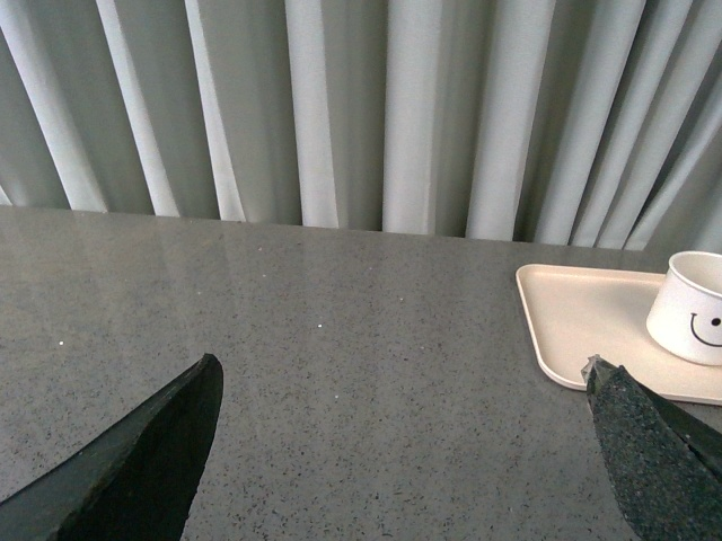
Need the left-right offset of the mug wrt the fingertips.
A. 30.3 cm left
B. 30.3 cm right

B

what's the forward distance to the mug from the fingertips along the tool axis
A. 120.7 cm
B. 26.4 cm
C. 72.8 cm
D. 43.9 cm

B

